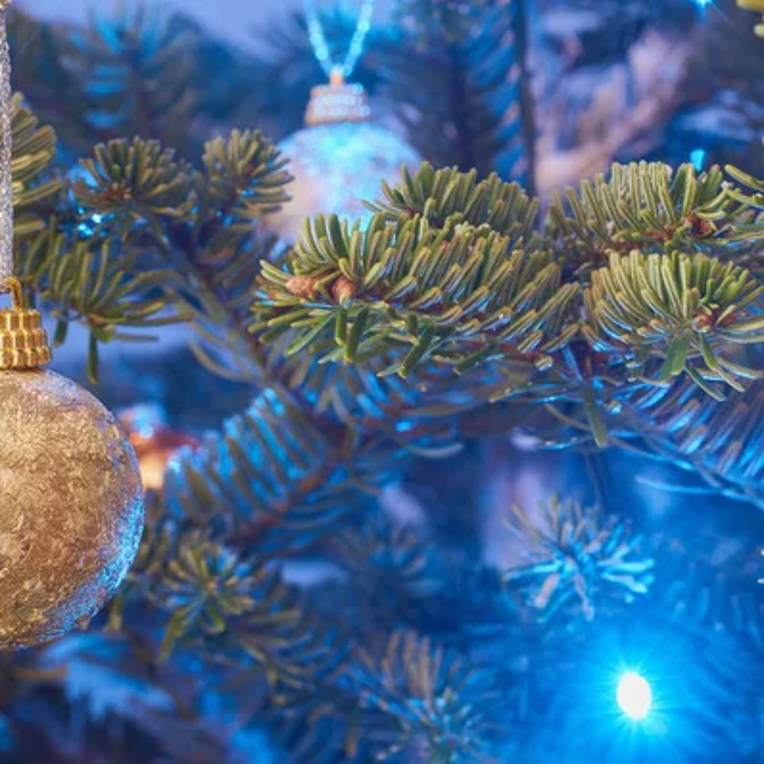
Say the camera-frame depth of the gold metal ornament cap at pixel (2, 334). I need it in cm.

The camera is 35.1 centimeters from the gold metal ornament cap at pixel (2, 334).

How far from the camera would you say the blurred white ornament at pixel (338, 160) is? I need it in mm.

I'd estimate 463 millimeters.

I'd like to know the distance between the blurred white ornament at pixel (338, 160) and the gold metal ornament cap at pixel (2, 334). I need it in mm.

Roughly 145 millimeters.

